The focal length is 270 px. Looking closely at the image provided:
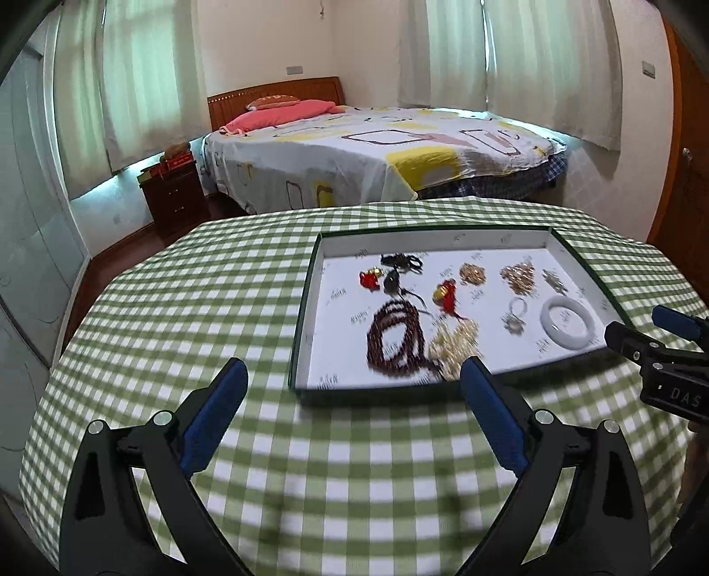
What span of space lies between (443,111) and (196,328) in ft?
6.404

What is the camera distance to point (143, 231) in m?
1.777

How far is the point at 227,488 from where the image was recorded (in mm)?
139

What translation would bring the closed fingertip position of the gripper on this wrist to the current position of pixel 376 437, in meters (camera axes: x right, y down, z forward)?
(0.015, 0.072, 0.040)

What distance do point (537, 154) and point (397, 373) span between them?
125.0cm

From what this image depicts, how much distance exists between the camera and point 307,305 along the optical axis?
0.246 m

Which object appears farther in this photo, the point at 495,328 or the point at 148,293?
the point at 148,293

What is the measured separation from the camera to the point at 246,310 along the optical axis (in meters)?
0.283

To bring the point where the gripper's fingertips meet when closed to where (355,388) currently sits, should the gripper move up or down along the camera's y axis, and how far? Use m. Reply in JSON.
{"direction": "down", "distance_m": 0.030}

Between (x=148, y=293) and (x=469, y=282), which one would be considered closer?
(x=469, y=282)

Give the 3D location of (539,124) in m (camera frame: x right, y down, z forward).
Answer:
(1.055, -0.928, 1.094)

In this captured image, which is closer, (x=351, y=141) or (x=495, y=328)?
(x=495, y=328)

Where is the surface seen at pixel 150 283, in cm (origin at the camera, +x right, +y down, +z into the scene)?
(-32.7, -0.4, 34.7)

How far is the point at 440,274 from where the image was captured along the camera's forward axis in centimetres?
30.1

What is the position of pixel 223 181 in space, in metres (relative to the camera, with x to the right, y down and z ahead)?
(-0.832, -0.664, 1.504)

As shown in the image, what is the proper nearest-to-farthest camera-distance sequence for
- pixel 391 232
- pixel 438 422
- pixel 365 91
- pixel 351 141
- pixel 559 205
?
1. pixel 438 422
2. pixel 391 232
3. pixel 351 141
4. pixel 559 205
5. pixel 365 91

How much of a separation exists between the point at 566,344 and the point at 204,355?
0.353 metres

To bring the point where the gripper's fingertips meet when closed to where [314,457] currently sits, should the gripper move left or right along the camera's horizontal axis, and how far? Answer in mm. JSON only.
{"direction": "left", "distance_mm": 28}

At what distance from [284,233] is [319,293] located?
0.523 feet

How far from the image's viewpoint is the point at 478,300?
0.263 meters

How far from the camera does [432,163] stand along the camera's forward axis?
0.535 m

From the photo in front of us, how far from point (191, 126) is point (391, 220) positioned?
2141mm

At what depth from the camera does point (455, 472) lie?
0.142 m

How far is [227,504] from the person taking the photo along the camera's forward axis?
5.07 inches

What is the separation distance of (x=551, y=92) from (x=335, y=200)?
1436mm

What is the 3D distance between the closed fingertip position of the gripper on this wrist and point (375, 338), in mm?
102

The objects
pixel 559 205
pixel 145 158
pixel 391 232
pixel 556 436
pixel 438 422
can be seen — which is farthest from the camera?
pixel 145 158
